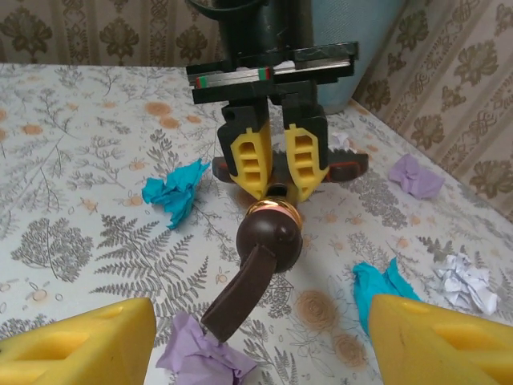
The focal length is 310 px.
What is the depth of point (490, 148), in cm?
52.3
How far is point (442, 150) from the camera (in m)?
0.589
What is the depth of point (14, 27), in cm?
49.6
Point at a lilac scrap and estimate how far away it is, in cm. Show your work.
Pixel: (418, 180)
Endpoints: (395, 164), (437, 194)
Size in pixels = √((437 - 395)² + (194 - 164)²) = 52 px
Real size ≈ 7.7 cm
Distance = focal length × real size / size in pixels = 310 × 7.7 / 52 = 45.9 cm
